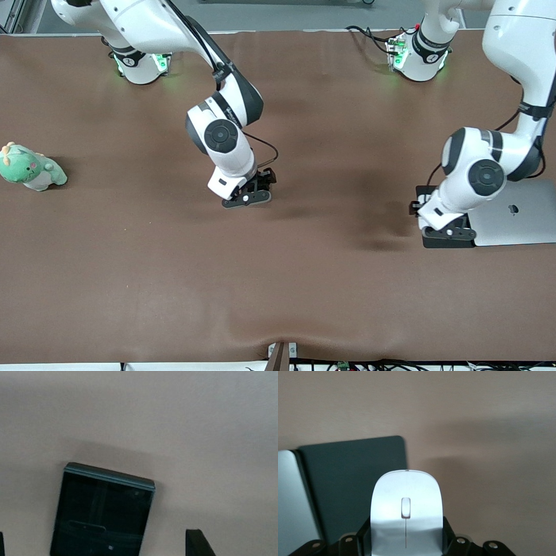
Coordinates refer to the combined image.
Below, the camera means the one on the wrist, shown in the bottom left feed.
Under 42 mm from my fingertips to the phone near [102, 520]? nope
